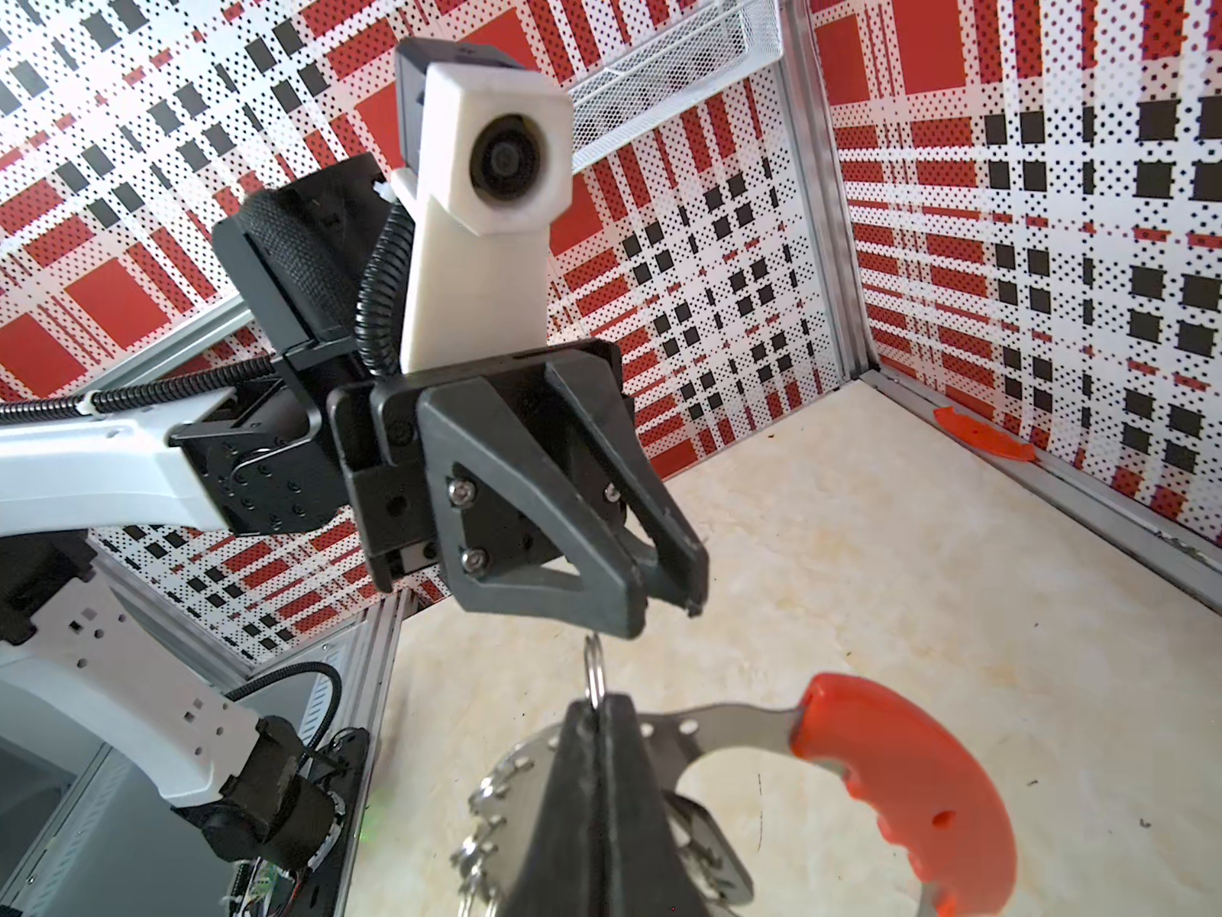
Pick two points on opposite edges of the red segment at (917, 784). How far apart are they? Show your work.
Actual size ~ 2.6 cm
Edges: (876, 821), (962, 745)
Apparent size = sqrt((962 - 876)**2 + (821 - 745)**2) = 115 px
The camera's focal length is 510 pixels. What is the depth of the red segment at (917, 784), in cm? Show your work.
Depth = focal length * actual size / apparent size = 510 * 2.6 / 115 = 11.5 cm
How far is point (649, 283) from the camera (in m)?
0.650
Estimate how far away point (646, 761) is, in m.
0.078
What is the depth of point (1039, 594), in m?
0.397
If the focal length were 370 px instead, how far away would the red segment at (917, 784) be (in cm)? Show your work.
Depth = focal length * actual size / apparent size = 370 * 2.6 / 115 = 8.4 cm
